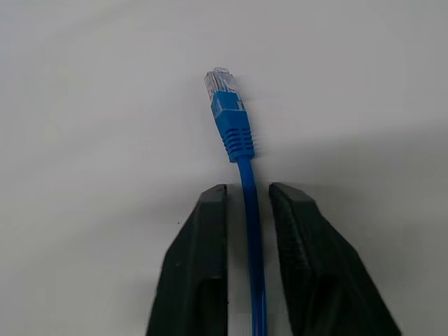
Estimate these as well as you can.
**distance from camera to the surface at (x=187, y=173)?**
Looks like 10.6 cm.

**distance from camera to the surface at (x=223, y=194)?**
Looks like 8.3 cm.

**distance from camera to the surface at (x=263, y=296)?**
Looks like 8.4 cm.

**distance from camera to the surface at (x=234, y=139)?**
Looks like 10.0 cm.

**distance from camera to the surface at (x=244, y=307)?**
Looks like 8.7 cm.

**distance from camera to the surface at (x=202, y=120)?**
Looks like 11.3 cm.

